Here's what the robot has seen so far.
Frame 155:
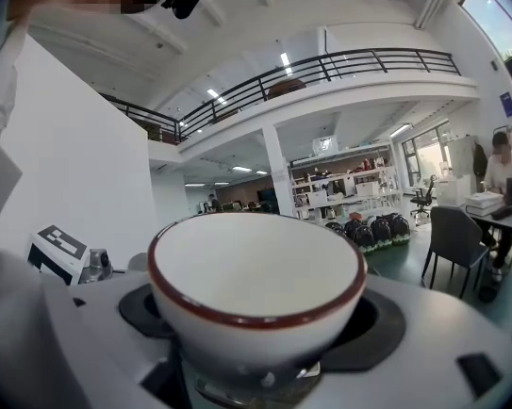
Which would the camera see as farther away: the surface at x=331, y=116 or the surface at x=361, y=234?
the surface at x=331, y=116
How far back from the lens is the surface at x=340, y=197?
2.44 m
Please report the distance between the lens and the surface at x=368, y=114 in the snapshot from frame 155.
2.58 m
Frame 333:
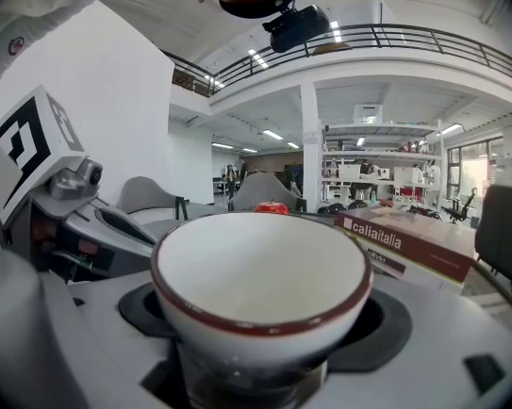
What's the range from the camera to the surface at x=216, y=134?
5.28 m
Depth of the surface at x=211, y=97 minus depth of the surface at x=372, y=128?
1.25 m
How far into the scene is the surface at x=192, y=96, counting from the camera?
2.63 m
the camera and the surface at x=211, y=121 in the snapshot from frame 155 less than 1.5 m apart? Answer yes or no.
no
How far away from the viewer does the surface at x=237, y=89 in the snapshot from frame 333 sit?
2.46 m
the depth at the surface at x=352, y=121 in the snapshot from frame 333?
3.50 m
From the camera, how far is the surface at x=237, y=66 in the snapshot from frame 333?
2.82 m
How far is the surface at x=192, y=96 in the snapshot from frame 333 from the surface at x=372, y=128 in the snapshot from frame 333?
3.66 m
